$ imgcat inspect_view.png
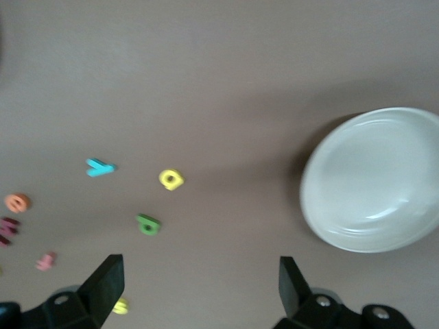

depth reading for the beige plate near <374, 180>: 351 millimetres
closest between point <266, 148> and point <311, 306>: point <311, 306>
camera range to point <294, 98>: 322 millimetres
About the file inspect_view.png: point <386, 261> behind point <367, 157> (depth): 58 millimetres
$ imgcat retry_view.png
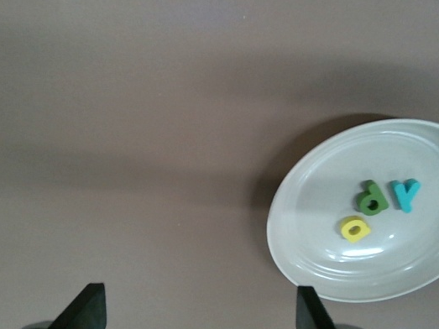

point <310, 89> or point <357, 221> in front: point <310, 89>
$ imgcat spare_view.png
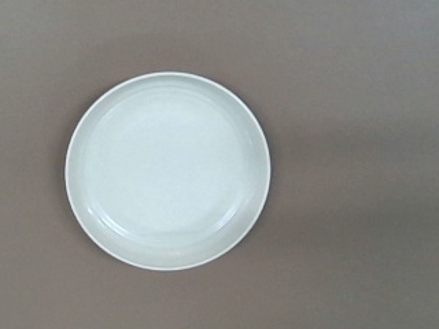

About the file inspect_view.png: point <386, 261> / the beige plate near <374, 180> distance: 143 millimetres
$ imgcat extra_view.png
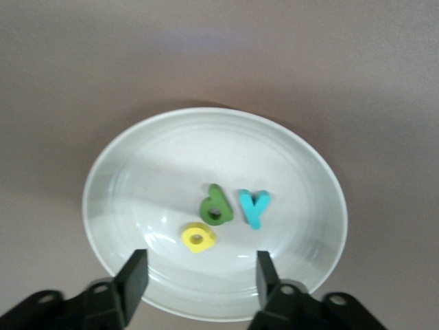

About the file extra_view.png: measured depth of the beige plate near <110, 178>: 198 millimetres
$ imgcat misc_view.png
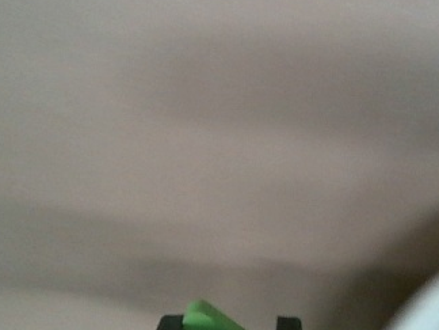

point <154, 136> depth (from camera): 190 millimetres
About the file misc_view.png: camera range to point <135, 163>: 194 millimetres
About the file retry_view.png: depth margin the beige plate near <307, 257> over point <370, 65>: 72 millimetres
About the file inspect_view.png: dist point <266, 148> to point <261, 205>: 81 millimetres
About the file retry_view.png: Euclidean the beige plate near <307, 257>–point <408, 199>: 110 millimetres
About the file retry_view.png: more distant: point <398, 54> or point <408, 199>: point <408, 199>
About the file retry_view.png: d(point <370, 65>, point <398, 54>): 22 millimetres
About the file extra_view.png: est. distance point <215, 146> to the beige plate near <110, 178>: 82 millimetres
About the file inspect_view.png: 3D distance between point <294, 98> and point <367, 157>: 124 millimetres
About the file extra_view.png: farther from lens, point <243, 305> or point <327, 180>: point <243, 305>
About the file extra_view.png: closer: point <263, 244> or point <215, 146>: point <215, 146>
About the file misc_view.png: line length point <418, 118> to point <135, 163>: 103 millimetres
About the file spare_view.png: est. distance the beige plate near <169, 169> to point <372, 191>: 212 millimetres
